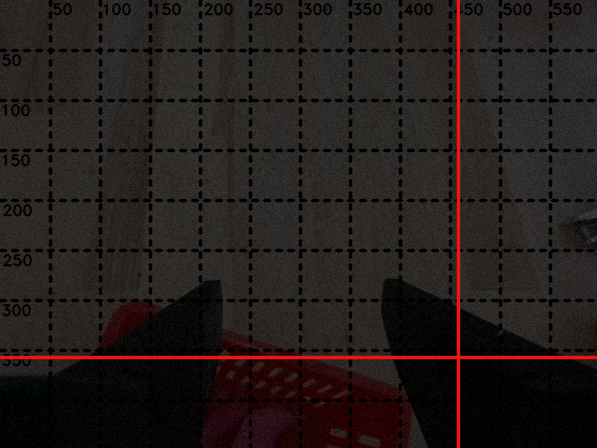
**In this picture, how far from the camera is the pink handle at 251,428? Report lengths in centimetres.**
14.3 centimeters

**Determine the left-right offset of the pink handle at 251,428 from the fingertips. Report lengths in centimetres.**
1.4 centimeters to the left

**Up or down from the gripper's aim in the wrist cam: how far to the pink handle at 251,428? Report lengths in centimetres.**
6.2 centimeters down

